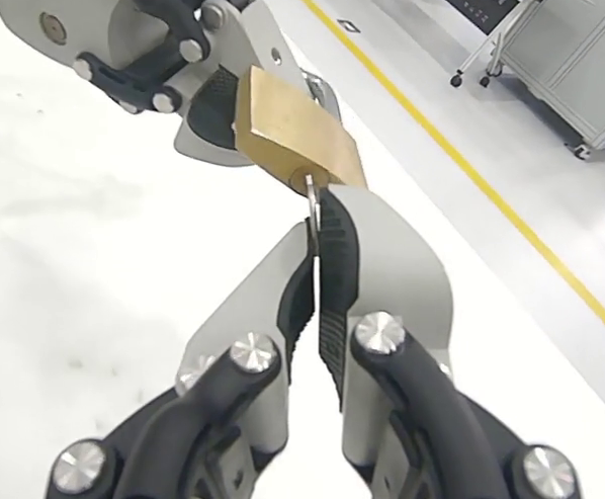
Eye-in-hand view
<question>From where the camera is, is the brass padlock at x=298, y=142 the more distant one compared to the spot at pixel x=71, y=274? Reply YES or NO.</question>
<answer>NO</answer>
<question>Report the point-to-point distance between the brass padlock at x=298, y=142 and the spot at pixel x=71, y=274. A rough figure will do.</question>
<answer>about 0.2 m</answer>
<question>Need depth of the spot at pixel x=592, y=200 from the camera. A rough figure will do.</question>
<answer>about 2.6 m</answer>
